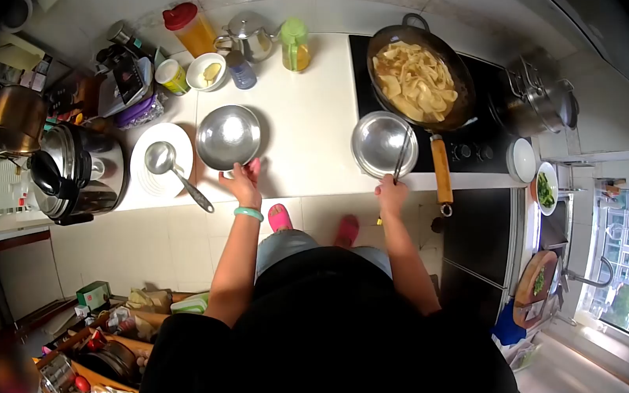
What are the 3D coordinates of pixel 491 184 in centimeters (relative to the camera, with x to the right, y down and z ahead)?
(80.5, -6.9, 87.8)

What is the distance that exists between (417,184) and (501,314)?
0.85 m

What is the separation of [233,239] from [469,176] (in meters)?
1.07

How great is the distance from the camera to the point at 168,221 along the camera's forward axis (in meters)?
1.31

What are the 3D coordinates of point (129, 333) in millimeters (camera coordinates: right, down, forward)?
(-1036, 738, 866)

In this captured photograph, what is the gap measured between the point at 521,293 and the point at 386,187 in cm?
78.9

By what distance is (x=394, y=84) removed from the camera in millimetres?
551

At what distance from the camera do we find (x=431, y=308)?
36.0 cm

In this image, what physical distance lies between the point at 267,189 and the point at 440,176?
1.390 feet

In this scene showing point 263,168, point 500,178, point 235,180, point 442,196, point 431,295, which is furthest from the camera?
point 500,178

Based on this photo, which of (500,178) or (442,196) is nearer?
(442,196)

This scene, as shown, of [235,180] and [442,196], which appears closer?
[442,196]

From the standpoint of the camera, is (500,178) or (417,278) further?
(500,178)

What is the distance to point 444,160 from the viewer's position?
1.509ft

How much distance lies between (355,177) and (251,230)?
1.248 feet

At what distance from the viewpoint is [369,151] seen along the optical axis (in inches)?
23.09

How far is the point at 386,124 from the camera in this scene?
54.1 centimetres

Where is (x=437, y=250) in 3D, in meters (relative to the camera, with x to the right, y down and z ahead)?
(0.860, 0.367, 1.497)

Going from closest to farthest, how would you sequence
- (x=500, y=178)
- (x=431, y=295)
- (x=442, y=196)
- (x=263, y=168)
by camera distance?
(x=431, y=295) < (x=442, y=196) < (x=263, y=168) < (x=500, y=178)

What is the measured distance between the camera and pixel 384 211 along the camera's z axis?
1.654 ft

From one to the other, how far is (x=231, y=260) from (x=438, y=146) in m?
0.49

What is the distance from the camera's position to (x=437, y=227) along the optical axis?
150.0cm

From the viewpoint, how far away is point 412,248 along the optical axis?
433mm
